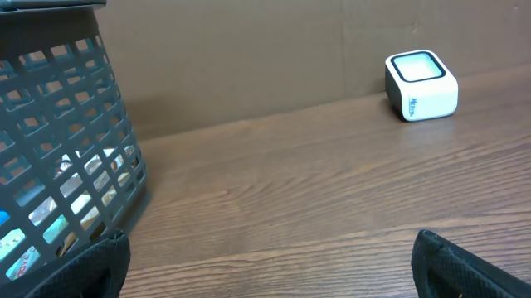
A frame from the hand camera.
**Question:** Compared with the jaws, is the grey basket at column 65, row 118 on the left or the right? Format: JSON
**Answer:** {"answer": "left"}

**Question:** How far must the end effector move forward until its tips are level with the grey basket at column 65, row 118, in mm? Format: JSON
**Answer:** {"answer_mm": 181}

